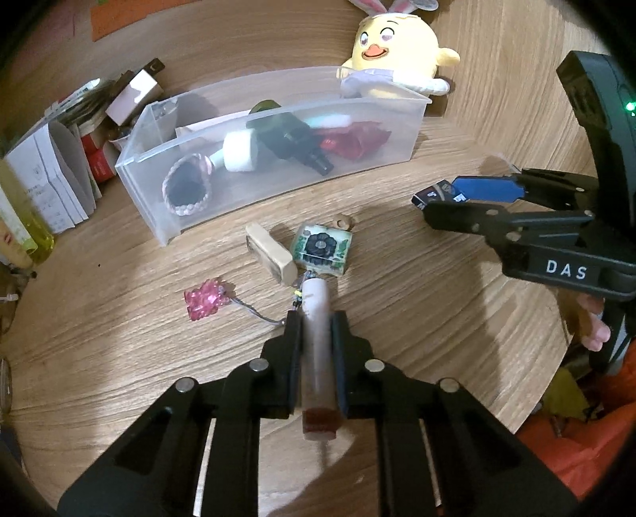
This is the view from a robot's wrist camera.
Looking through the camera, the pink bead charm near [205, 299] is about 5.3 inches away.
The real-world distance between the cream block near [270, 253] and the small flower-printed tile near [322, 249] is approximately 1.2 inches.
The pale stick-shaped stamp near [316, 330] lies at roughly 4.2 inches from the camera.
